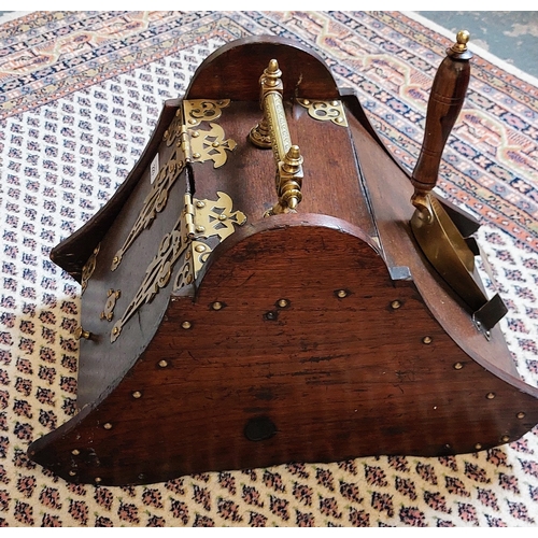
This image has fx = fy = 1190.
1. Depth of the turned wooden shovel handle near (x=441, y=113) from the viewer? Roughly is fine.
36 inches
2. From where this photo was taken, how far away is the brass shovel? Roughly is fine.
39 inches
